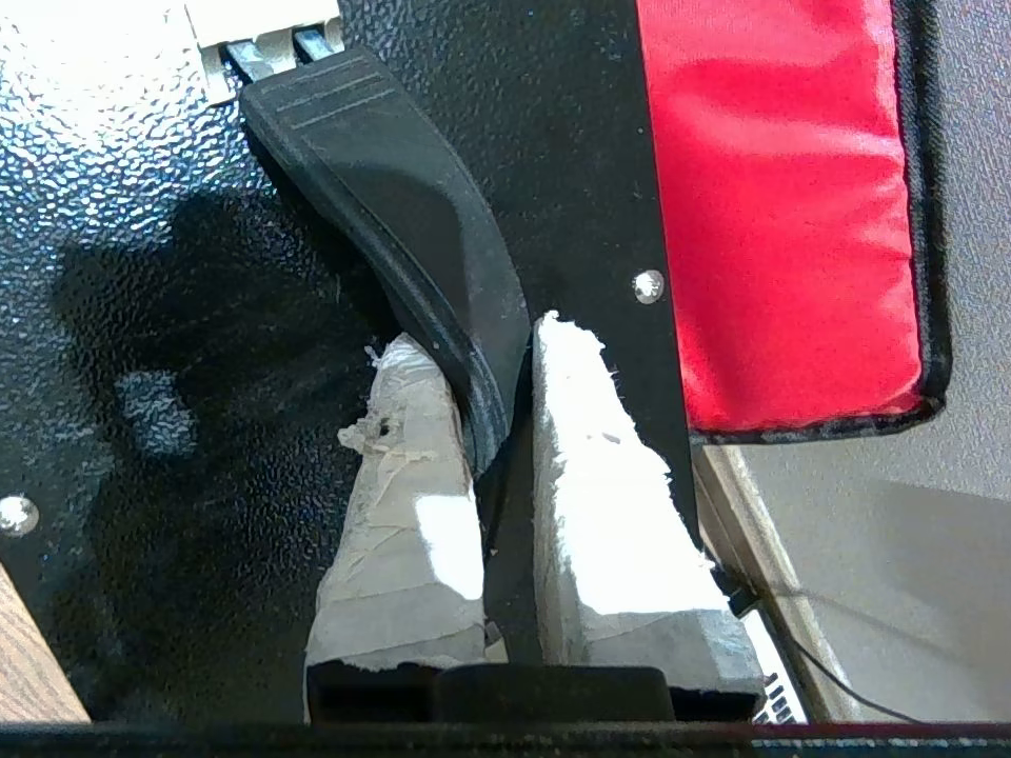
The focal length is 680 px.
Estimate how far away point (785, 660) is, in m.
0.548
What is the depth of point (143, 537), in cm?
12.9
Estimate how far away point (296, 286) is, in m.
0.129
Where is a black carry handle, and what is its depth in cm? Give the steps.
Location: (340, 124)
Endpoints: (304, 65), (515, 390)
Size in the image = √((515 - 304)² + (390 - 65)²) = 387 px
Real size ≈ 6.4 cm
Distance = focal length × real size / size in the image = 680 × 6.4 / 387 = 11.2 cm
